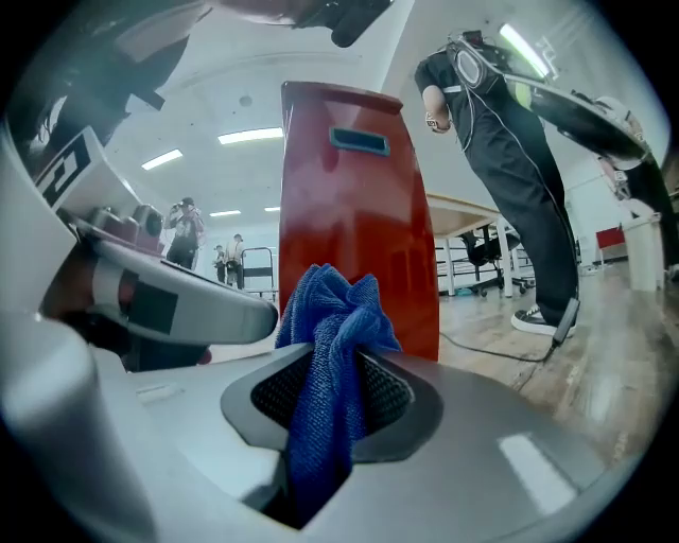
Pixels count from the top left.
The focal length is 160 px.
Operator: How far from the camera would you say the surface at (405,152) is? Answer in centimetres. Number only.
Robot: 19
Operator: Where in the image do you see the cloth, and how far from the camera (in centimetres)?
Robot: (324,351), 10 centimeters
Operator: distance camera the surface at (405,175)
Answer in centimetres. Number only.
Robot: 19
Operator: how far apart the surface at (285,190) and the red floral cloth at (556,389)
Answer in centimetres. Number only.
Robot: Not in the image.
